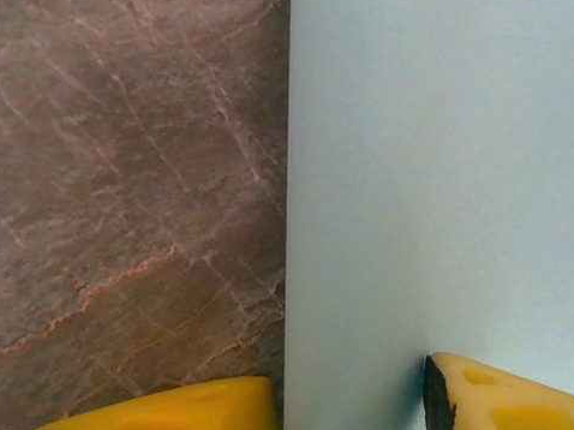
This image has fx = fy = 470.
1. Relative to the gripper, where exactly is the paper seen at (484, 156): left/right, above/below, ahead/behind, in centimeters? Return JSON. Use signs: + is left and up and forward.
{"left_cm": -2.8, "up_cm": 4.0, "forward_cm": 1.8}
